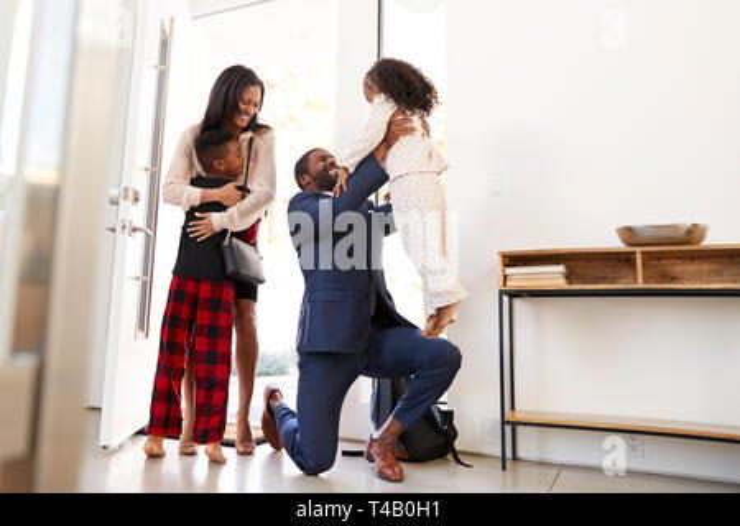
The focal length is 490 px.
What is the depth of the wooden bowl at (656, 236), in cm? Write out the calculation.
Edge pixels: (618, 236), (707, 233)
True size ≈ 31.0 cm
Size in the image = √((707 - 618)² + (236 - 233)²) = 89 px
Distance from the camera = focal length · true size / size in the image = 490 · 31.0 / 89 = 170.7 cm
